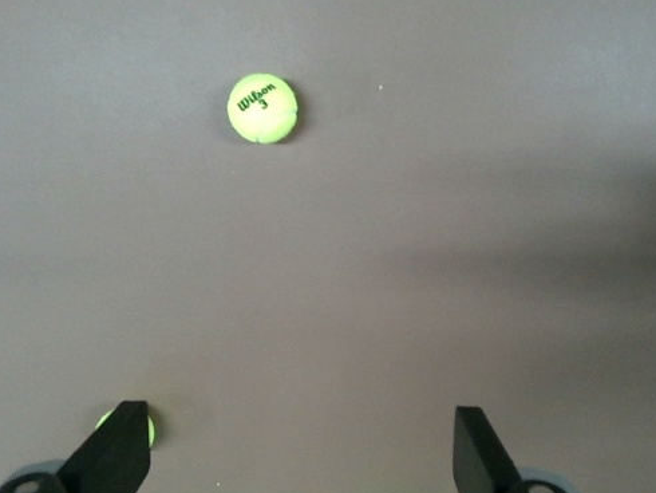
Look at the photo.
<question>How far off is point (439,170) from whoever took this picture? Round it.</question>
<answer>Around 56 cm</answer>
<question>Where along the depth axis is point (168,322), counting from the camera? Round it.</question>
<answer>Around 61 cm</answer>
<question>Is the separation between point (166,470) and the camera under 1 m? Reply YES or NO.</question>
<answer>YES</answer>
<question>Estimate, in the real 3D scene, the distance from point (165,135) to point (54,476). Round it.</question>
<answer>Around 50 cm</answer>
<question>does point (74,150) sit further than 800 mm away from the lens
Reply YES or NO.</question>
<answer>NO</answer>
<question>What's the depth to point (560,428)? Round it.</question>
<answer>Around 62 cm</answer>
